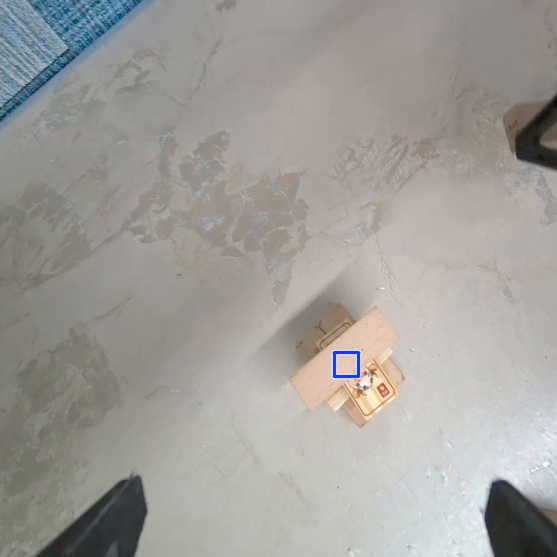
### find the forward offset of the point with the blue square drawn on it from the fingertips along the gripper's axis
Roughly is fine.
12 centimeters

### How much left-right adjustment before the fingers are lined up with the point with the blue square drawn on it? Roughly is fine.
2 centimeters right

